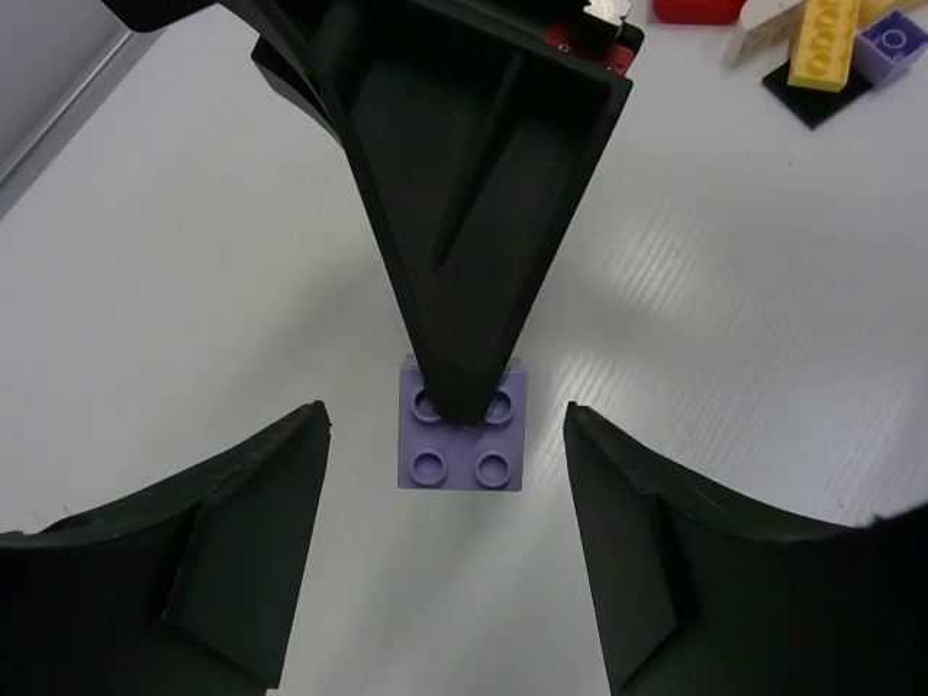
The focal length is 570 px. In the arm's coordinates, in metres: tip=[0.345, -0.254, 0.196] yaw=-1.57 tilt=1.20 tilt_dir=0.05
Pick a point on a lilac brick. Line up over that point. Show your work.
Lilac brick: pixel (445, 456)
Where the gripper would land: (443, 419)
Gap right in the image ≈ 0.001 m
Gap up in the image ≈ -0.010 m
Image right, in the arm's axes = (cos(yaw), sin(yaw)) = (cos(-1.57), sin(-1.57)) = (0.001, -1.000)
Image up, in the arm's axes = (-sin(yaw), cos(yaw)) = (1.000, 0.001)
Move = gap right × image right + gap up × image up = 0.001 × (0.001, -1.000) + (-0.010) × (1.000, 0.001) = (-0.010, -0.001) m
Target = tip + move = (0.345, -0.254) + (-0.010, -0.001) = (0.335, -0.255) m
Distance to move = √((-0.010)² + (-0.001)²) = 0.010 m
Lined up already (within 0.02 m)? 0.010 < 0.02, so yes
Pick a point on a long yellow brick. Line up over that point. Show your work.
Long yellow brick: pixel (822, 47)
Where the gripper would land: (443, 419)
Gap right in the image ≈ 0.212 m
Gap up in the image ≈ 0.261 m
Image right, in the arm's axes = (cos(yaw), sin(yaw)) = (cos(-1.57), sin(-1.57)) = (0.001, -1.000)
Image up, in the arm's axes = (-sin(yaw), cos(yaw)) = (1.000, 0.001)
Move = gap right × image right + gap up × image up = 0.212 × (0.001, -1.000) + 0.261 × (1.000, 0.001) = (0.261, -0.212) m
Target = tip + move = (0.345, -0.254) + (0.261, -0.212) = (0.606, -0.466) m
Distance to move = √(0.261² + (-0.212)²) = 0.336 m
Lined up already (within 0.02 m)? 0.336 ≥ 0.02, so no
